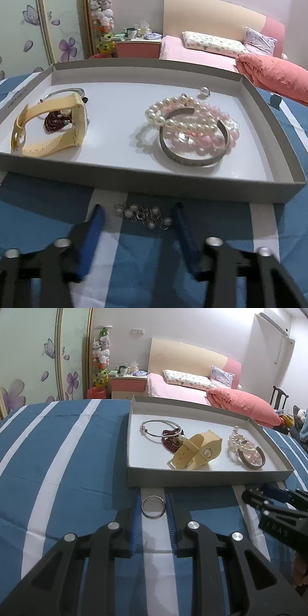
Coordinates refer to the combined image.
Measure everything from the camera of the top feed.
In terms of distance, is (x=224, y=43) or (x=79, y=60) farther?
(x=224, y=43)

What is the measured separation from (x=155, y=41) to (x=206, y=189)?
1.811m

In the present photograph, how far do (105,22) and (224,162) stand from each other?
1.996m

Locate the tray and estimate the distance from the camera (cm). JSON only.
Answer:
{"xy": [196, 182], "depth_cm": 11.1}

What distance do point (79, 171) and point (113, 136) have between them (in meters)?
0.067

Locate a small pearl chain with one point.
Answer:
[143, 214]

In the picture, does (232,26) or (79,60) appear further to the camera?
(232,26)

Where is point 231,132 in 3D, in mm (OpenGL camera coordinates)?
(82, 23, -177)

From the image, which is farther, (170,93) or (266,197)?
(170,93)

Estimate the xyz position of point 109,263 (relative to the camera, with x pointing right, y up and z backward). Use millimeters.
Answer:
(-28, -71, -97)

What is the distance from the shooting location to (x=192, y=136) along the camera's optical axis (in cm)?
16.2

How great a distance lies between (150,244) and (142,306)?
44mm

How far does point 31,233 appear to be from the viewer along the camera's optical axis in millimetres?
102

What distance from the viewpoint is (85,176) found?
119mm

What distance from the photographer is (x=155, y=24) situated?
160.8cm

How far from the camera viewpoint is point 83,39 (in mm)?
1597

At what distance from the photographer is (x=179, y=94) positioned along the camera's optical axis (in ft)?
0.769

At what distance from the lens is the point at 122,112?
0.200 metres

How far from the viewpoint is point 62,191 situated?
0.424ft
